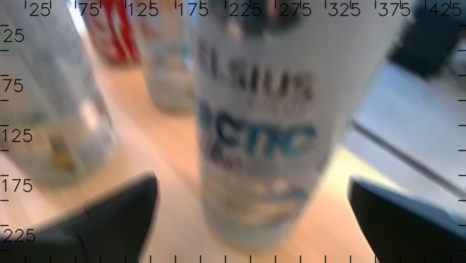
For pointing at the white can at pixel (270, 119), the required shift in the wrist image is up.
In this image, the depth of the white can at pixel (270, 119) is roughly 73 millimetres.
